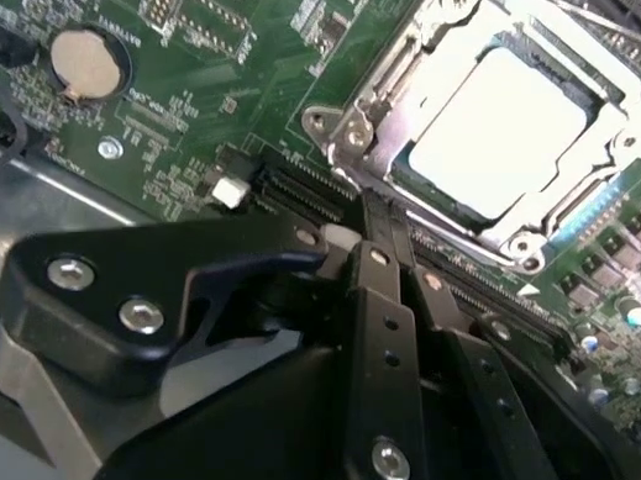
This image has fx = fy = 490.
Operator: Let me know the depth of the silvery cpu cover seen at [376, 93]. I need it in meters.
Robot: 0.144 meters
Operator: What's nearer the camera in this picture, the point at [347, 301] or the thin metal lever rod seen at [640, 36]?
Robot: The point at [347, 301]
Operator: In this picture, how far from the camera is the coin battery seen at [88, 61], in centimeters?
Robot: 14.6 centimeters
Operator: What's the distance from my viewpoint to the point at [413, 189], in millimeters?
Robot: 163 millimeters
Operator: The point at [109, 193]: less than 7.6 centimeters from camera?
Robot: Nope
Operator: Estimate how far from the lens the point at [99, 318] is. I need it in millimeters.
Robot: 68 millimeters
